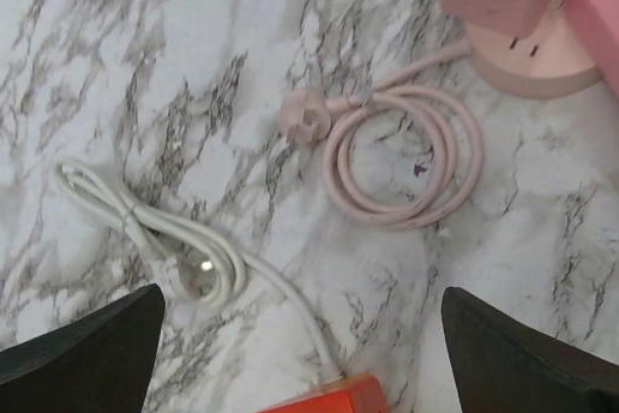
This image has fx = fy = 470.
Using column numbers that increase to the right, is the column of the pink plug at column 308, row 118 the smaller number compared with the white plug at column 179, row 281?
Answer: no
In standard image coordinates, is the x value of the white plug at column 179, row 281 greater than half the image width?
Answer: no
